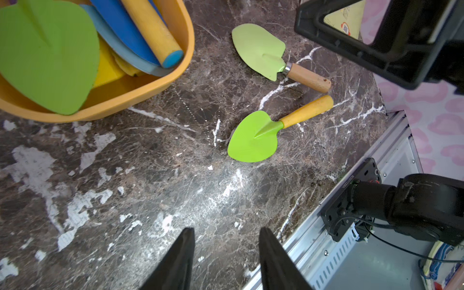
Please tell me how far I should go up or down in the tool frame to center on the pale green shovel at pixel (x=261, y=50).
9.7 cm up
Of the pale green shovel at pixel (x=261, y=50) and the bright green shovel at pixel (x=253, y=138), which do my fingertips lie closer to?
bright green shovel
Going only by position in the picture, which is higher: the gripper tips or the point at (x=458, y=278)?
the gripper tips
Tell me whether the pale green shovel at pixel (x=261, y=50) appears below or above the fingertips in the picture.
above
